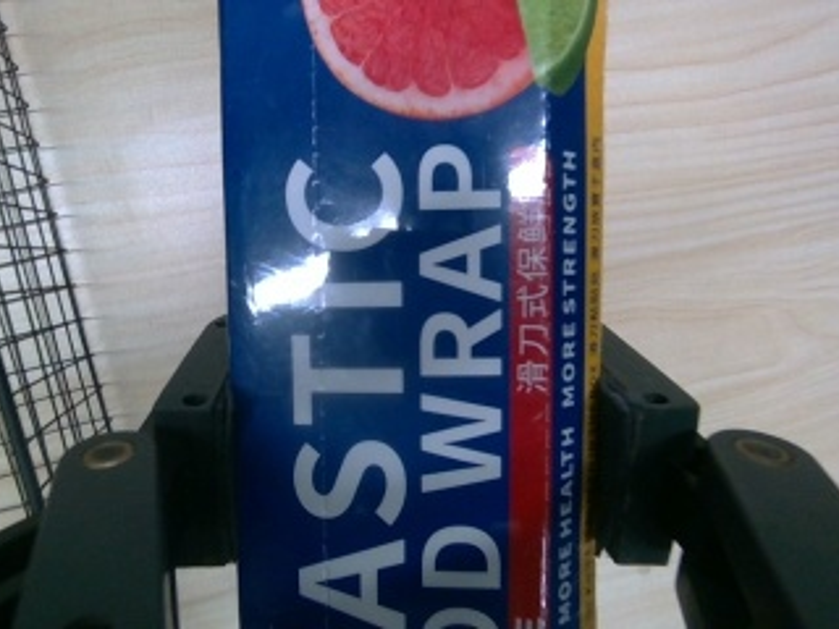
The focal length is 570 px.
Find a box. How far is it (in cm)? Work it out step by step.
Pixel: (407, 326)
Edge pixels: (229, 314), (580, 314)
Size in pixels = 580 - 229 = 351 px
Physical size ≈ 4.5 cm
Distance = focal length × physical size / size in pixels = 570 × 4.5 / 351 = 7.3 cm
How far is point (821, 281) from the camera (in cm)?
25.5
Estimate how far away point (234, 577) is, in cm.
23.1
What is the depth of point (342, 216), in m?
0.071
